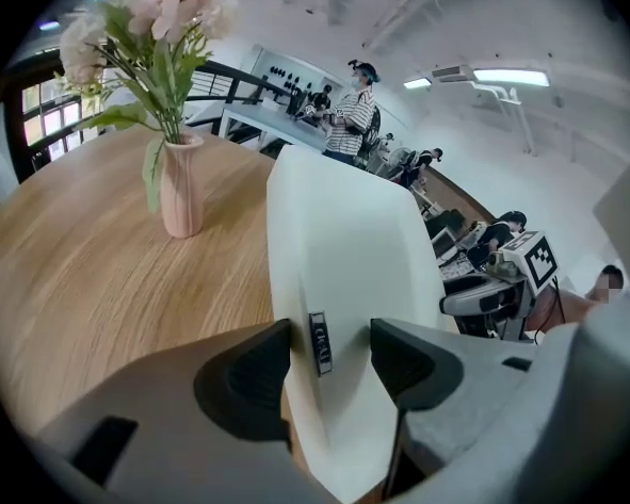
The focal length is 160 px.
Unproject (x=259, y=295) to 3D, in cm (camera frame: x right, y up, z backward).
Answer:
(-7.5, -5.9, -21.0)

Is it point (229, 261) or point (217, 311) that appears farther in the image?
point (229, 261)

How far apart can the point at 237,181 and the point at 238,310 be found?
0.296m

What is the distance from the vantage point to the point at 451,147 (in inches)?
106.85

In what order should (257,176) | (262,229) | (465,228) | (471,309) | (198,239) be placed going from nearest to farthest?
(471,309)
(198,239)
(262,229)
(257,176)
(465,228)

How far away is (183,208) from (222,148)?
1.221ft

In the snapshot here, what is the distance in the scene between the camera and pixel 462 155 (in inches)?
96.05

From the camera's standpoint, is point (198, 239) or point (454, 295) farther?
point (198, 239)

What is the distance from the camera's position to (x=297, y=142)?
97.6 centimetres

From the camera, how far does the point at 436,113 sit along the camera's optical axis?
10.244 ft

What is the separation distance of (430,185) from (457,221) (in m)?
1.467

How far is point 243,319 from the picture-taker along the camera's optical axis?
0.596 ft

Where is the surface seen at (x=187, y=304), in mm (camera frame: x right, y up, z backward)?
(-149, -62, -158)

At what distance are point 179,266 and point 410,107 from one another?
6.439 m

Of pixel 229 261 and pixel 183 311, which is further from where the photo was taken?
pixel 229 261

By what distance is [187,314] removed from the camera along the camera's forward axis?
0.152m

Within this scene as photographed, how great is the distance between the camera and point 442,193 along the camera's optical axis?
114.68 inches

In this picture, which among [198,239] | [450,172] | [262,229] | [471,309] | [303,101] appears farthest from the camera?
[303,101]

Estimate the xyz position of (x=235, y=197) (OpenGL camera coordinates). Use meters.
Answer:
(-0.166, 0.110, -0.305)

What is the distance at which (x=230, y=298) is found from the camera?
0.189 meters

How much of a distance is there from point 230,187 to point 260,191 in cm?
6.9

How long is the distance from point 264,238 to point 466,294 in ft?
1.017

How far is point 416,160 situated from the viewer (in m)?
2.610
